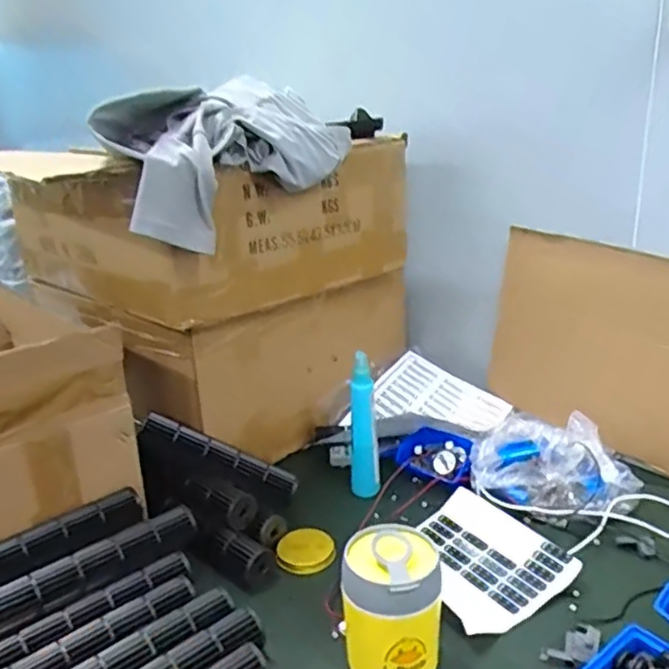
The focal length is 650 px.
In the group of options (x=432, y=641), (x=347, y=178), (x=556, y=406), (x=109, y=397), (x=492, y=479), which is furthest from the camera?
(x=556, y=406)

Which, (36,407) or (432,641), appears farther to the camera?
(36,407)

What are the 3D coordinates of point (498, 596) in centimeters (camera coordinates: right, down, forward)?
(18.4, 29.4, 72.7)

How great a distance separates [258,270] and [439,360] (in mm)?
508

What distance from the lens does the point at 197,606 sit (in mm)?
681

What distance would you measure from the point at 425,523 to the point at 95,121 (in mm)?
646

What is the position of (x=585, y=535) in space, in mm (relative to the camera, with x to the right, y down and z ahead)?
(311, 249, 800)

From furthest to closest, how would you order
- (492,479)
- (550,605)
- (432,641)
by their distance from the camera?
1. (492,479)
2. (550,605)
3. (432,641)

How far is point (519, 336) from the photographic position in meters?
1.14

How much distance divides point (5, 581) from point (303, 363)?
1.696 ft

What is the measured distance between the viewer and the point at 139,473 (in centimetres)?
86.1

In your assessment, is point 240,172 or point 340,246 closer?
point 240,172

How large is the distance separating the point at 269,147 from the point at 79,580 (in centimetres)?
56.6

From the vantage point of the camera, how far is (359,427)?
91.3cm

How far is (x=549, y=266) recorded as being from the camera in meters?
1.08

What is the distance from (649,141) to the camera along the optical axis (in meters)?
0.87

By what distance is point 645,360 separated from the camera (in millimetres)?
1057

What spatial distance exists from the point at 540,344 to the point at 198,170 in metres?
0.67

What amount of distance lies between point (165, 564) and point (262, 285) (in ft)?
1.27

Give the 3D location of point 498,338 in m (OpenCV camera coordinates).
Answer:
(0.290, 0.008, 1.146)

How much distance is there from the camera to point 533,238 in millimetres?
1058

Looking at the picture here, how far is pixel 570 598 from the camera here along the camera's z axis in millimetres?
712

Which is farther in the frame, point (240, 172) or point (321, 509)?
point (321, 509)
